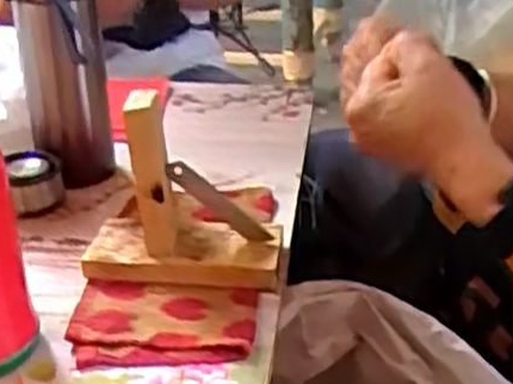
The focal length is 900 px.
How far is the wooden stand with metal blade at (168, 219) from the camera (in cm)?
66.3
